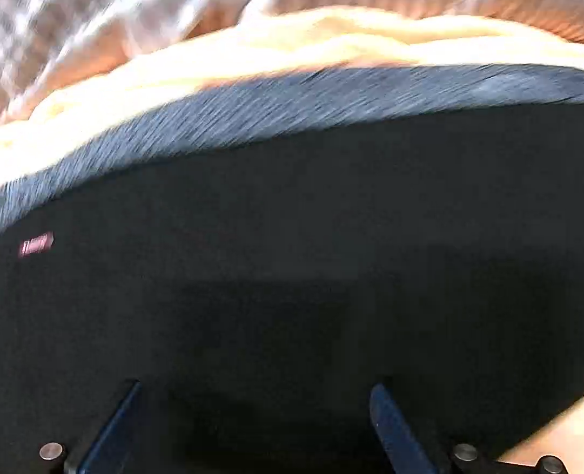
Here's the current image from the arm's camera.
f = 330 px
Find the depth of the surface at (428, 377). 108 mm.
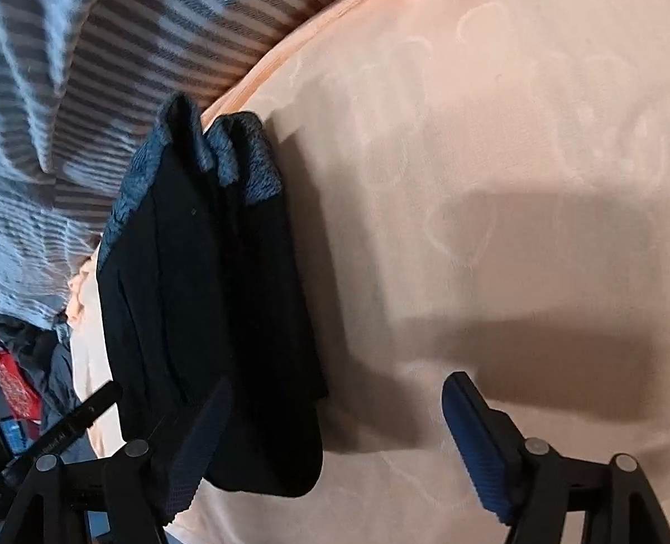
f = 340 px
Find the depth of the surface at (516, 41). 103 mm.
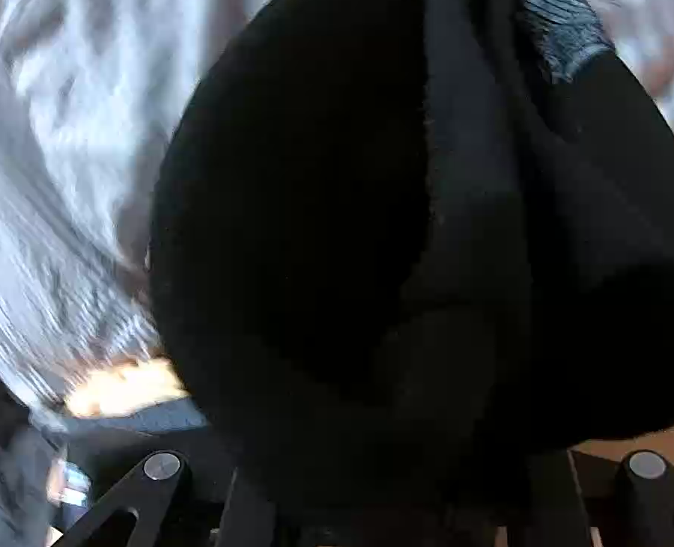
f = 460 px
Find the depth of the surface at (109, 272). 382 mm.
